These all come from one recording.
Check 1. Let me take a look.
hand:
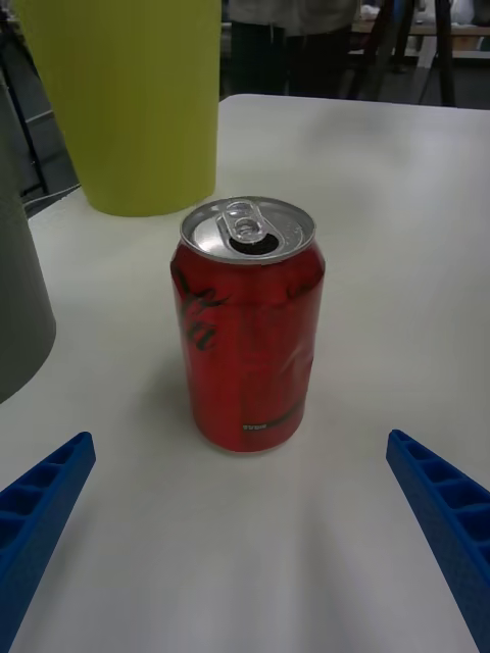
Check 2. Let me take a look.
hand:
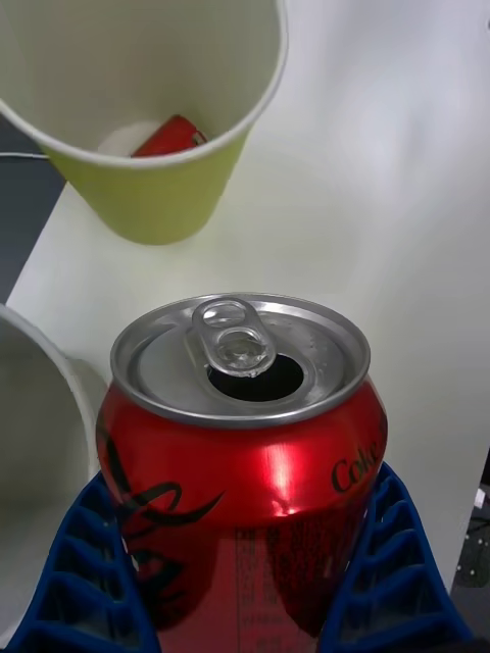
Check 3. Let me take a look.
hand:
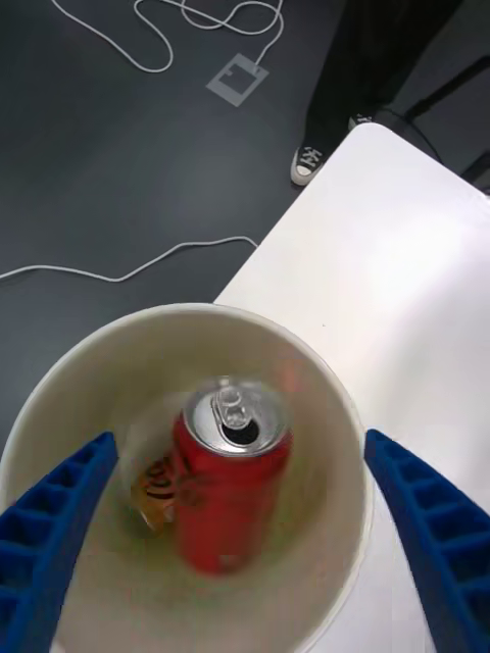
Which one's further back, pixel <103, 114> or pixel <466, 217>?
pixel <103, 114>

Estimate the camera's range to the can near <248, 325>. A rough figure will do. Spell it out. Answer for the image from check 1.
sixteen centimetres

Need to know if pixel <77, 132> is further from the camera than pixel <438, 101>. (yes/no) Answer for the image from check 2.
no

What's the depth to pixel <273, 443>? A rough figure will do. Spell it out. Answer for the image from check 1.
twenty-two centimetres

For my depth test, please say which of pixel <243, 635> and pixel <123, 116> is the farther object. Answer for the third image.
pixel <123, 116>

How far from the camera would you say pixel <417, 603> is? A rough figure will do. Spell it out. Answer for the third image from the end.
seventeen centimetres

